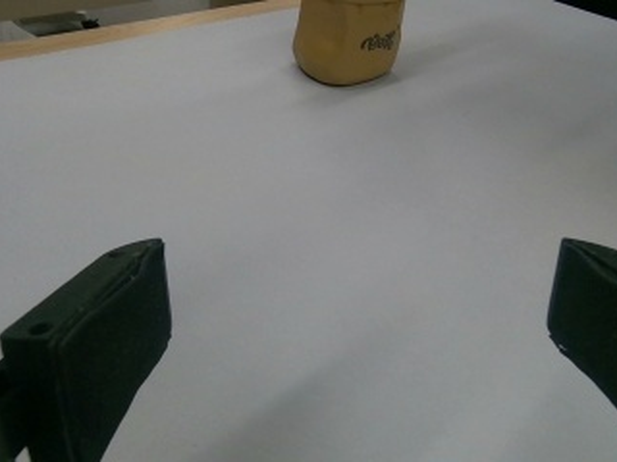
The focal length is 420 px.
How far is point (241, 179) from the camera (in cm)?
23.1
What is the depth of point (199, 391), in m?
0.144
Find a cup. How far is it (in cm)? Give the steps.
Location: (348, 43)
Endpoints: (294, 43), (400, 43)
Size in the image = 400 - 294 = 106 px
Real size ≈ 8.2 cm
Distance = focal length · real size / size in the image = 420 · 8.2 / 106 = 32.5 cm
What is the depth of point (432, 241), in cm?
20.7
